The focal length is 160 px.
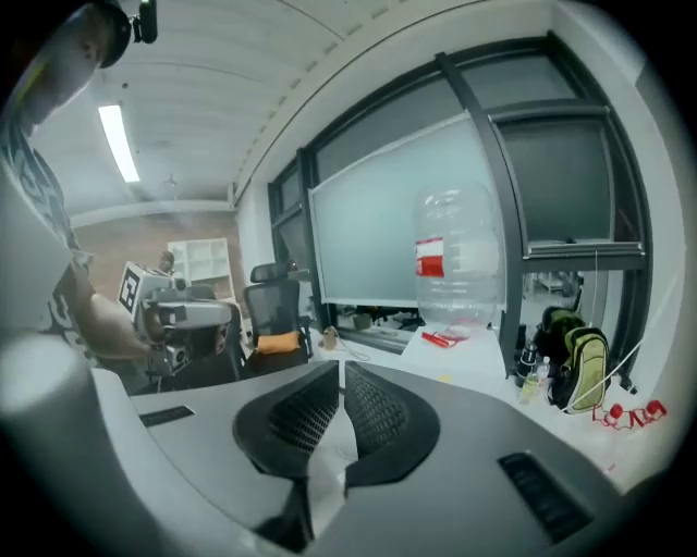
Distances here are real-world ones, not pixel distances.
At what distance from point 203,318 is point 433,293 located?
48.3 centimetres

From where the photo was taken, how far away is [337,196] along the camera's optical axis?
4.757ft

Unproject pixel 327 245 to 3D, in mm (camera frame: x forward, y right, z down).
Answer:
(1650, -199, -329)

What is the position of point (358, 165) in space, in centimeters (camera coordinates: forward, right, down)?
(123.1, 10.1, -94.3)

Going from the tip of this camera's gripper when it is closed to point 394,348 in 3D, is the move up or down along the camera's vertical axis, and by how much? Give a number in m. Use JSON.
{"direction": "down", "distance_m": 0.529}

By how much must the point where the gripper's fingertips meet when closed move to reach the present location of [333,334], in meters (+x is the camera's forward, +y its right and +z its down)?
(1.403, -0.116, 0.487)

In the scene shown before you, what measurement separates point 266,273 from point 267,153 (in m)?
1.469

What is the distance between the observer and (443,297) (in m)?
0.391

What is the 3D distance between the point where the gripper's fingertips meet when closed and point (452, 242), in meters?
0.383

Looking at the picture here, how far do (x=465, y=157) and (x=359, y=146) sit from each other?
91.1cm

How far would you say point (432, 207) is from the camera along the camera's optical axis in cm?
38.6

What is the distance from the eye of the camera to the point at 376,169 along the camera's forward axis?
3.724ft

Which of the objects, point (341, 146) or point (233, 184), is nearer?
point (341, 146)

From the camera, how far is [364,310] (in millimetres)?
1901

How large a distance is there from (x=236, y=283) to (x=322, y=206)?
2285 mm

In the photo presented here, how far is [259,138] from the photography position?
1.522 metres

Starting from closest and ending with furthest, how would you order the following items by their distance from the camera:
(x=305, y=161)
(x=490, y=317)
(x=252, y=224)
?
(x=490, y=317) < (x=305, y=161) < (x=252, y=224)

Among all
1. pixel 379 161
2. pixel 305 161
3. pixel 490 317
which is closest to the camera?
pixel 490 317

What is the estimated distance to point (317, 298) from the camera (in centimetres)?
178.6

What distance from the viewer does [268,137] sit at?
144.0 cm

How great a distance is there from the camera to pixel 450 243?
13.94 inches

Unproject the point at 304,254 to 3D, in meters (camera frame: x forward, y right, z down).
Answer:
(2.065, -0.544, -0.304)

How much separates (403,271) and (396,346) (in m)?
0.626

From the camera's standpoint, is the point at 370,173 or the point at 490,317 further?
the point at 370,173

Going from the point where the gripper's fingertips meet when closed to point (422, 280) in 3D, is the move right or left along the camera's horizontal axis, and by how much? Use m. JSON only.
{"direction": "right", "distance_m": 0.224}

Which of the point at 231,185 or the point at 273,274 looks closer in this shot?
the point at 273,274

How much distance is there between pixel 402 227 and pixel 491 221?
80.2 cm
